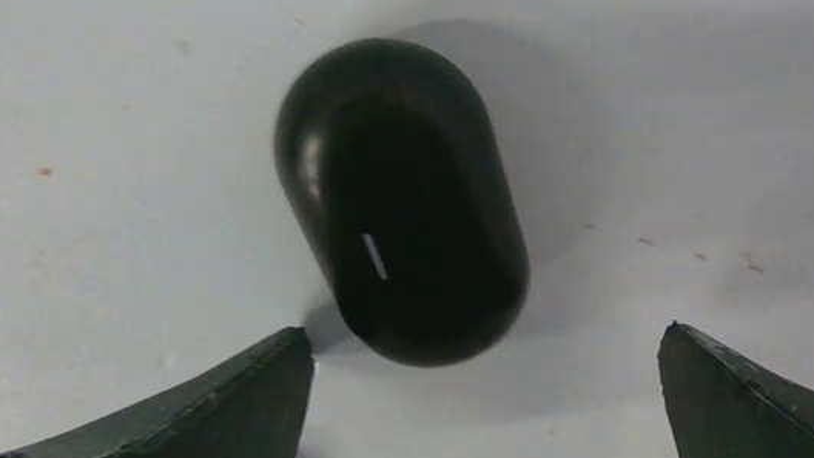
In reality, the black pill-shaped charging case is 37 millimeters wide.
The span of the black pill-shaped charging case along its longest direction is 63 millimeters.
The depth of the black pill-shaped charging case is 109 millimeters.
